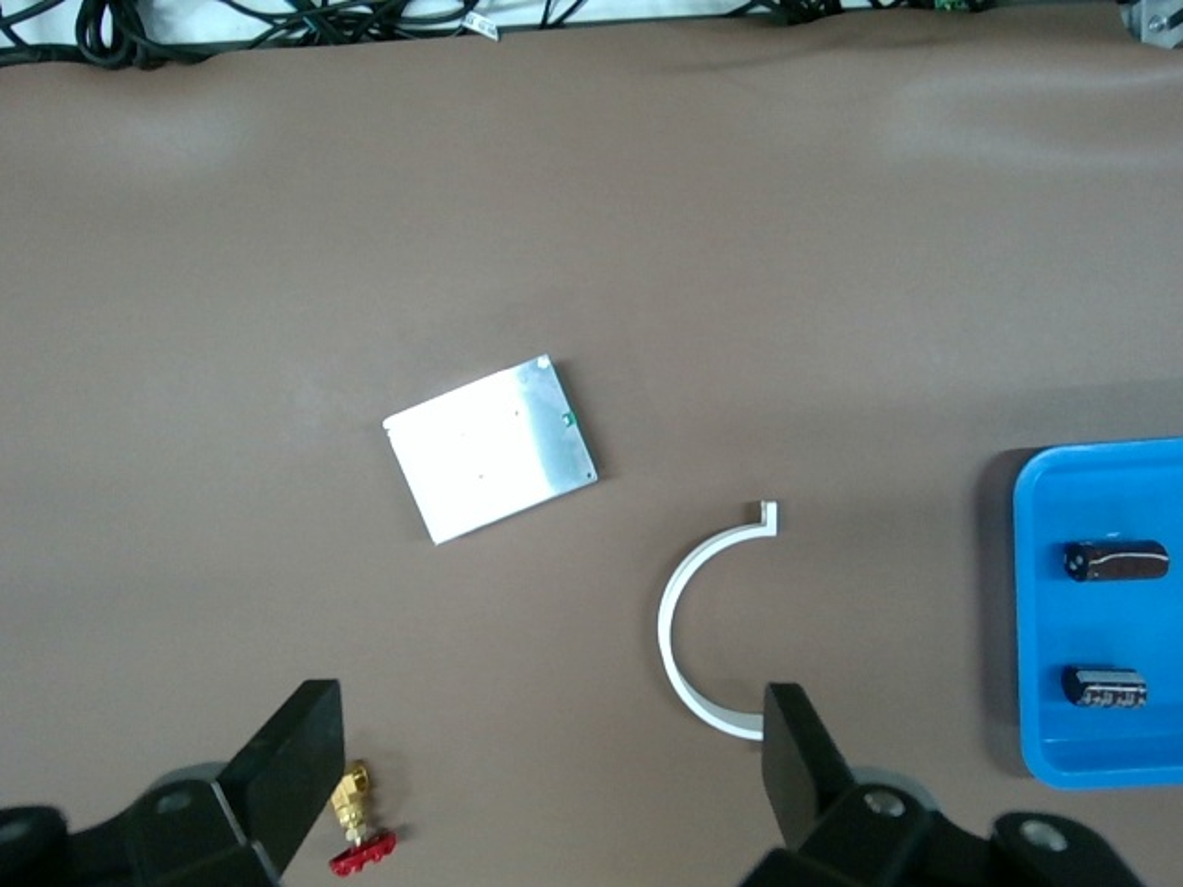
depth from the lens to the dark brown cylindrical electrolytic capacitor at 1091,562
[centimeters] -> It's roughly 53.2 cm from the lens.
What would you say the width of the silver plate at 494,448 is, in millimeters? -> 129 mm
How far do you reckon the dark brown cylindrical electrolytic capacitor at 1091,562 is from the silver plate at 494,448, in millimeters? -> About 453 mm apart.
